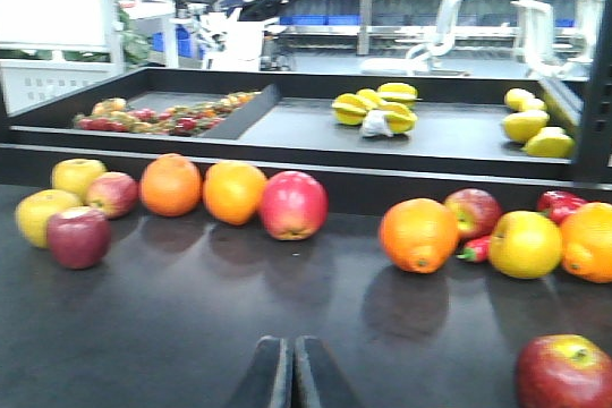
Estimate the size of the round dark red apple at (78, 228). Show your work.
True size ≈ 8.1 cm
Edges: (78, 206), (78, 269)
Apparent size = 269 − 206 = 63 px
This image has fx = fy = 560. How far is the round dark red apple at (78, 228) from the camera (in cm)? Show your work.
Distance = focal length × true size / apparent size = 560 × 8.1 / 63 = 72.0 cm
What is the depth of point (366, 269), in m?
0.74
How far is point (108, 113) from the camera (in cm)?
143.7
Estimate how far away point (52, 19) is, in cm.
167.7
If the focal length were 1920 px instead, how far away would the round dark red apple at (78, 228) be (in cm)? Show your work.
Distance = focal length × true size / apparent size = 1920 × 8.1 / 63 = 246.9 cm
